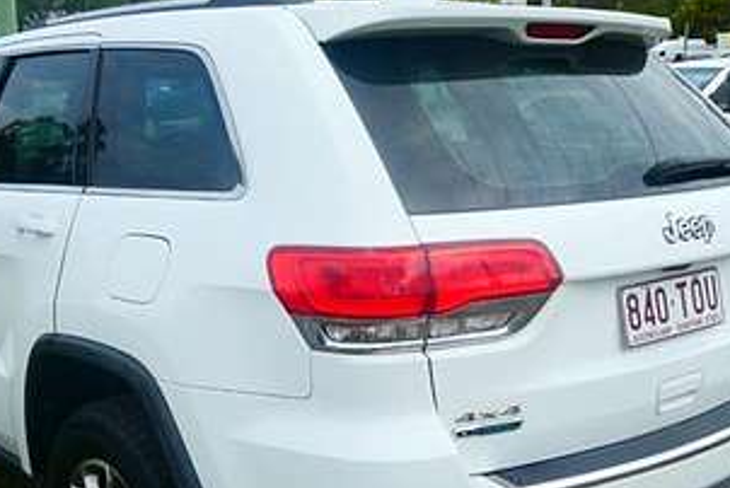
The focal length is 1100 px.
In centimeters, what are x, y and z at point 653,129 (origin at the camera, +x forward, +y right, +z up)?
(286, 74, 29)

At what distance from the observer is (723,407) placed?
109 inches

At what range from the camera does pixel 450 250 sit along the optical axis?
219 centimetres

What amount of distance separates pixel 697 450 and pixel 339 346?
0.96m

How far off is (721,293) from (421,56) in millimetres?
941

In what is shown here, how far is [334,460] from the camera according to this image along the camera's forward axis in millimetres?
2140

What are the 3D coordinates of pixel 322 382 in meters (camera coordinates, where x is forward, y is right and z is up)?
(2.17, -0.08, -0.28)

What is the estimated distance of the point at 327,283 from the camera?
2.17 metres

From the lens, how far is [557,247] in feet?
7.58

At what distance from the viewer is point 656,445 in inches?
99.1

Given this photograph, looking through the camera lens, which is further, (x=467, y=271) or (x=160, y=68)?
(x=160, y=68)

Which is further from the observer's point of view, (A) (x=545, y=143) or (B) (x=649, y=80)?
(B) (x=649, y=80)

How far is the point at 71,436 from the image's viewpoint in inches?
109

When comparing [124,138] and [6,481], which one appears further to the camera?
[6,481]

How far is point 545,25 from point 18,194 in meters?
1.60

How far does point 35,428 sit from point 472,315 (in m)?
1.50

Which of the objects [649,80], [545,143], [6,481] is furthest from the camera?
[6,481]

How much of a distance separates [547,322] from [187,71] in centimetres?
110

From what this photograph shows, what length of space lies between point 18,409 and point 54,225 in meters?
0.58

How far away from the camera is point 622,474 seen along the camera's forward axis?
7.87ft

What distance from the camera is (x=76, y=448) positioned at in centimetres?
277

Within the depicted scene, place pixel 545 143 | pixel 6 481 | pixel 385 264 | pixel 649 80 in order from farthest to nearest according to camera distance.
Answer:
pixel 6 481
pixel 649 80
pixel 545 143
pixel 385 264

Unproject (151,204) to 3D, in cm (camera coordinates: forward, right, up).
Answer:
(263, -52, 10)
